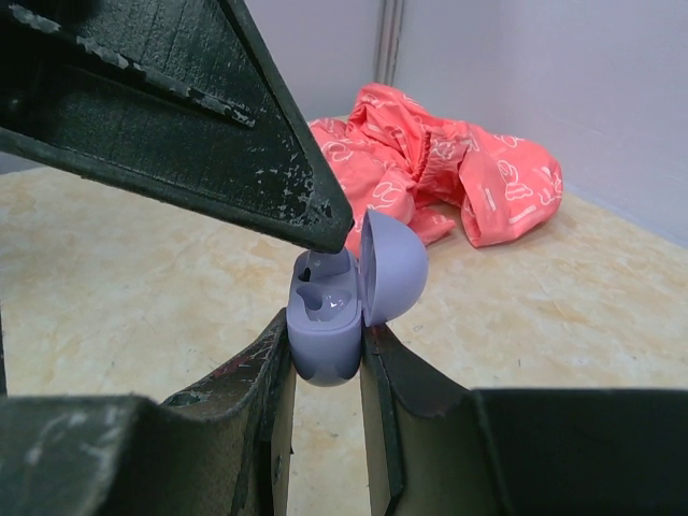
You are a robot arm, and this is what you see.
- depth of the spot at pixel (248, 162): 9.7cm
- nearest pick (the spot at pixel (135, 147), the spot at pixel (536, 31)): the spot at pixel (135, 147)
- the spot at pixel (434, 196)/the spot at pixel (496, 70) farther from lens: the spot at pixel (496, 70)
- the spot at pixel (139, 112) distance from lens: 8.8cm
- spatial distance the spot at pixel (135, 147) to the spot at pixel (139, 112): 0.7cm
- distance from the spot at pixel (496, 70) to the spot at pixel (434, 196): 30.0cm
